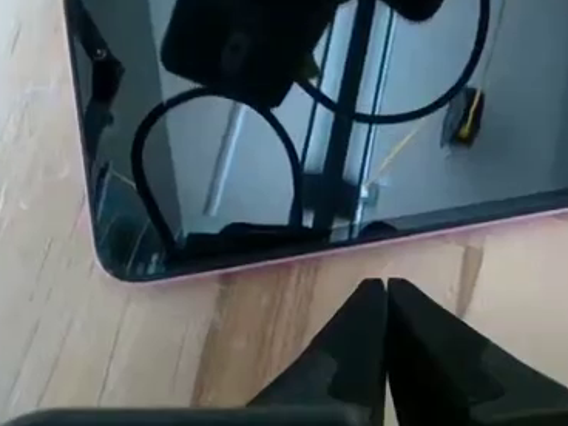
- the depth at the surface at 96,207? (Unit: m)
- ~0.115 m
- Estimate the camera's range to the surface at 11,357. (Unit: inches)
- ~4.5 in
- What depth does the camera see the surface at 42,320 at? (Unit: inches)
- ~4.6 in
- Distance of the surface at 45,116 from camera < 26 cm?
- yes
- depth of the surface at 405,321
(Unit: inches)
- ~3.2 in
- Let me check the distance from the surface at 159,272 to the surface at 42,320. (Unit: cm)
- ~2.8 cm
